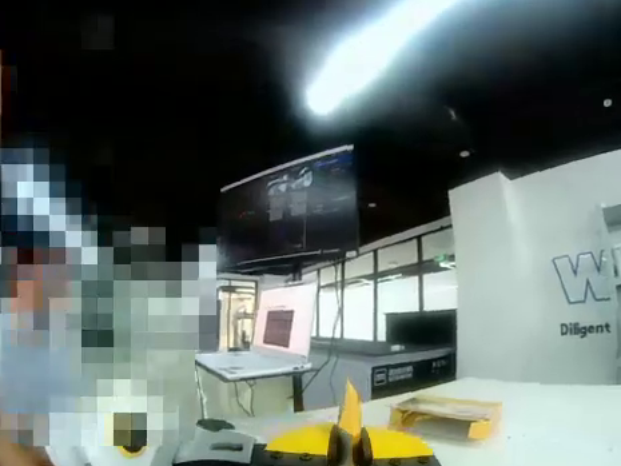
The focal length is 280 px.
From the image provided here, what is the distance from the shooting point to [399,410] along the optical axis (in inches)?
20.45

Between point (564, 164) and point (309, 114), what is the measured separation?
255.0 centimetres

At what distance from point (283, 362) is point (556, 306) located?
2.530 meters

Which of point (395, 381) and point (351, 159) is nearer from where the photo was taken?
point (351, 159)

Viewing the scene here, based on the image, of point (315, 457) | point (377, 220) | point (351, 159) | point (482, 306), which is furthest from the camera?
point (377, 220)

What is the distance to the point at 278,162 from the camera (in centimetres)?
298.8

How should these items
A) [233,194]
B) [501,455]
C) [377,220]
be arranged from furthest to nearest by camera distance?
[377,220] → [233,194] → [501,455]

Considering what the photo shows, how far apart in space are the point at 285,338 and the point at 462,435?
572 mm

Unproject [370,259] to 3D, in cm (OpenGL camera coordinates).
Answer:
(109.8, -48.3, -508.5)

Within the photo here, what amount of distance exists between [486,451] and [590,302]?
238.9 cm

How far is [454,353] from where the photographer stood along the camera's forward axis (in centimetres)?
262.9

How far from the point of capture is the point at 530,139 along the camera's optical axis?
208.9 centimetres

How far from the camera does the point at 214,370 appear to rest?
2.018ft

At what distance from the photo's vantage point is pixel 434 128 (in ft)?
7.754

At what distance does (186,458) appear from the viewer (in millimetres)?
125

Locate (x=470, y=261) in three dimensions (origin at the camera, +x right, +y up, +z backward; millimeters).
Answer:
(1644, -234, -2579)

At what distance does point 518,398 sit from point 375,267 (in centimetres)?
436.4

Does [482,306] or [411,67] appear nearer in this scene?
[411,67]

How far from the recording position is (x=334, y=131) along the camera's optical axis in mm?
2571

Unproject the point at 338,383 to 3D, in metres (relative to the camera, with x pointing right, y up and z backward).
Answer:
(0.241, -1.414, -2.380)

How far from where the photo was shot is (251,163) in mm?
3004

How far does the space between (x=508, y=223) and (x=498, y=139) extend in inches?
33.99

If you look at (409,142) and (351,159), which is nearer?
(351,159)
